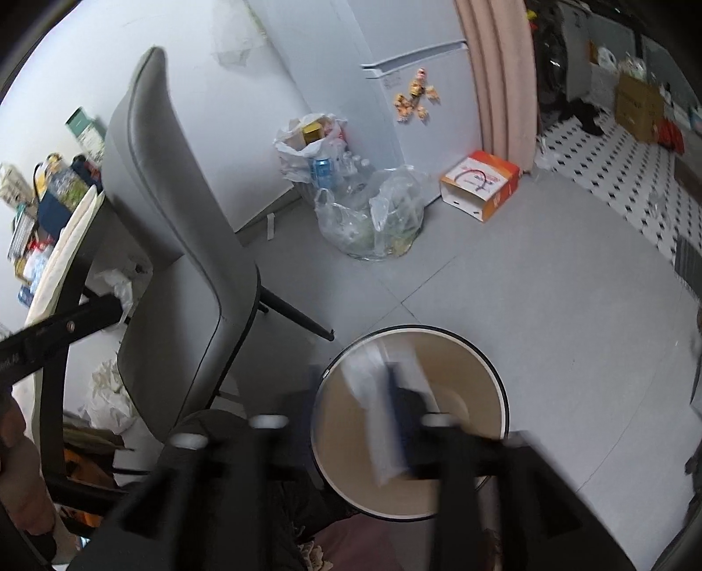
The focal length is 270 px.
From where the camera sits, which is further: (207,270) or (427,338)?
(207,270)

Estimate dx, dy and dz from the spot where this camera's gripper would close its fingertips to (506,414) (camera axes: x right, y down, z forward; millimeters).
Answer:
(166, 85, 107)

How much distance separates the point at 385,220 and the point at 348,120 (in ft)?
1.411

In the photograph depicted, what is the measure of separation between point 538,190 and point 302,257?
1.014 m

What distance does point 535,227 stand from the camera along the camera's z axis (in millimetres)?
766

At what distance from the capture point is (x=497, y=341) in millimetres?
661

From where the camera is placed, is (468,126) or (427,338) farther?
(468,126)

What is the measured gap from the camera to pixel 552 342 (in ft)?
1.943

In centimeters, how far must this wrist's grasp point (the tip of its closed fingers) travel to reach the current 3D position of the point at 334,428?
26.5

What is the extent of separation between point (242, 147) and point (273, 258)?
0.517 metres

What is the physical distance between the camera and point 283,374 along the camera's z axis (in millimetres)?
848

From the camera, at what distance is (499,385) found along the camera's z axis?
0.254 m

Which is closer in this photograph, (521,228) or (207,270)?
(207,270)

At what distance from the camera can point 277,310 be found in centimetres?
63.4

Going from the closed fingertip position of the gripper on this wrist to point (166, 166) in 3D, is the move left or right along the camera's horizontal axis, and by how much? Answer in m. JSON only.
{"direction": "left", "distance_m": 0.247}

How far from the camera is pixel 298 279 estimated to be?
3.300ft

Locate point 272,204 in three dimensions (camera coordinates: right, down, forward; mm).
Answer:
(-389, -477, 1235)

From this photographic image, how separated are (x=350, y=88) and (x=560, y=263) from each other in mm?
865

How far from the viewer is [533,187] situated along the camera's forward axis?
0.842 metres

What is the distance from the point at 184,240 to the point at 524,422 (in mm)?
816

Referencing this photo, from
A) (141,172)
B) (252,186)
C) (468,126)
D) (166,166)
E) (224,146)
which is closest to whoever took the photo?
(141,172)

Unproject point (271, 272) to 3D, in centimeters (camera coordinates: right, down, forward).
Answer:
(-32.8, -11.8, 107.1)

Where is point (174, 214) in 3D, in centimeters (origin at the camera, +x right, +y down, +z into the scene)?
(-24.0, -11.9, 29.6)

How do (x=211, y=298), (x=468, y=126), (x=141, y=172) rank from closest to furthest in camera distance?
1. (x=141, y=172)
2. (x=211, y=298)
3. (x=468, y=126)

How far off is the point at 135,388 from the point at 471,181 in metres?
1.170

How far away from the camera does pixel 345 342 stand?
2.705 feet

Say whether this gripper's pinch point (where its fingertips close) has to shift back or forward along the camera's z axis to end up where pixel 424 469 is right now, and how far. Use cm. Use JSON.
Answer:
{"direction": "back", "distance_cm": 6.1}
